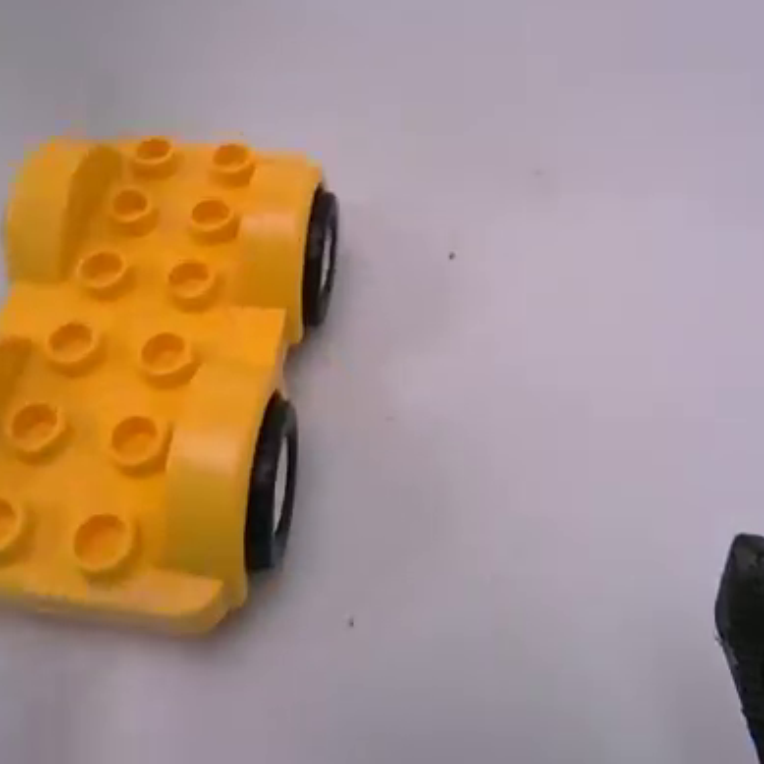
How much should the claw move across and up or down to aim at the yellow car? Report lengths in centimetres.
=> Left 3.7 cm, up 0.6 cm.
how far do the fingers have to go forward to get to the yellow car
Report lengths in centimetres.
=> 3.8 cm.
